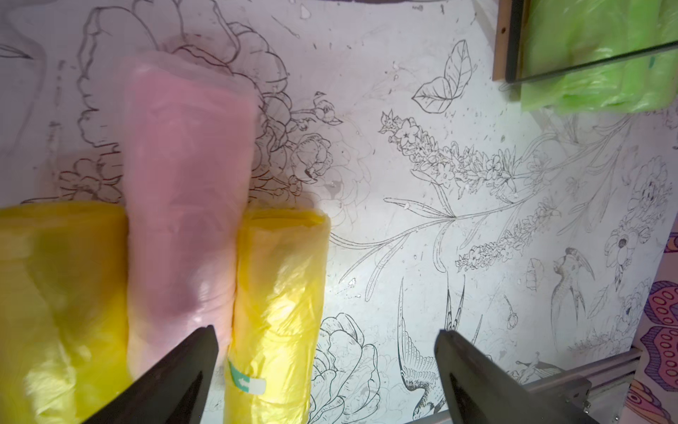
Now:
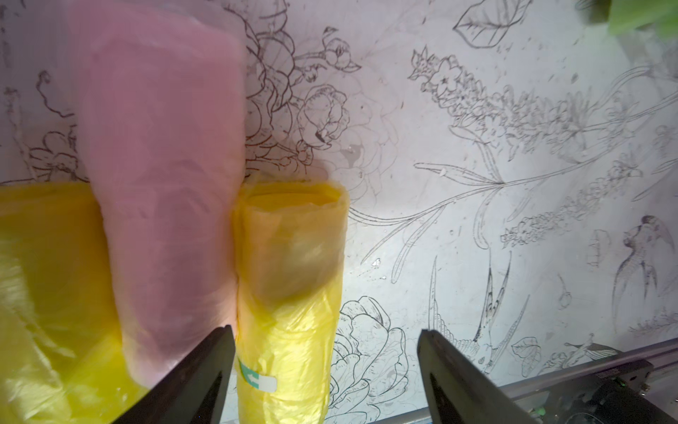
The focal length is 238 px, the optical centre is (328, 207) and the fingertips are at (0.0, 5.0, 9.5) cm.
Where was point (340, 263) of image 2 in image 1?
[322, 278]
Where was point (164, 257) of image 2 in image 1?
[181, 266]
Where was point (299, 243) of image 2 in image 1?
[292, 257]
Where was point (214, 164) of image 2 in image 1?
[229, 192]
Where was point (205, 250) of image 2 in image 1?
[214, 261]
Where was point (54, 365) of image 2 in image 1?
[72, 362]
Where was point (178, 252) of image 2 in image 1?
[192, 262]
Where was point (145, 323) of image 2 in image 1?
[157, 325]
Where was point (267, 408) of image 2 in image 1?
[255, 412]
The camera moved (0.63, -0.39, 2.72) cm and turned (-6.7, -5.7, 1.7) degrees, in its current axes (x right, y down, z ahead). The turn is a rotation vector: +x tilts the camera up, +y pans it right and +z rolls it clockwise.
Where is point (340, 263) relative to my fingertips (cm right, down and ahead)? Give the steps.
In image 1: (322, 278)
Lens distortion: small, but non-square pixels can throw off triangulation
Depth ≈ 11.4 cm
Right of the camera ≈ 0.6 cm
Down from the camera ≈ 2.5 cm
Offset = (right, down, depth) - fingertips = (0.6, 2.5, 11.4) - (0.0, 5.0, 9.5) = (0.6, -2.5, 1.9) cm
Would the fingertips close on that exact spot? no
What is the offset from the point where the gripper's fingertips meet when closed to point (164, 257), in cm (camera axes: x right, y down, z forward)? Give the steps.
In image 1: (181, 266)
Lens distortion: small
Without the rotation = (181, 266) rotated by (6.7, 5.7, -1.7) degrees = (216, 239)
Disparity in x = 216 - 164 = 52 px
Pixels from centre = 216 - 328 = -112 px
Depth = (focal length × move right - pixels from centre × move ahead) / disparity = (238 × 0.63 - (-112) × 2.72) / 52 = (149.94 - (-304.64)) / 52 = 454.58 / 52 = 8.7 cm
Right of the camera = (x - centre x) × depth / focal length = (164 - 328) × 8.7 / 238 = -6.0 cm
Down from the camera = (y - centre y) × depth / focal length = (257 - 207) × 8.7 / 238 = 1.8 cm
Offset = (right, down, depth) - fingertips = (-6.0, 1.8, 8.7) - (0.0, 5.0, 9.5) = (-6.0, -3.2, -0.8) cm
Would the fingertips close on that exact spot? no
